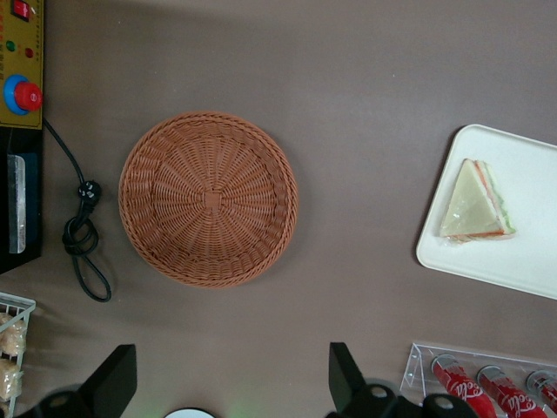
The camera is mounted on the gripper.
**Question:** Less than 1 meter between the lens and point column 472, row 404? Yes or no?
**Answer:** Yes

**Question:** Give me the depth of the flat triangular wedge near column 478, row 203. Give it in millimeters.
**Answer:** 598 millimeters or so.

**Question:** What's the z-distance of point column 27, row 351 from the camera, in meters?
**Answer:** About 0.652 meters.

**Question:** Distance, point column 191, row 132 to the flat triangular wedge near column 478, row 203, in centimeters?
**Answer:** Approximately 51.3 centimeters.

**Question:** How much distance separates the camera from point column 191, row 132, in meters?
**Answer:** Maybe 0.556 meters.

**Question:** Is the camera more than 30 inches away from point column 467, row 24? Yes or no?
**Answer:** No

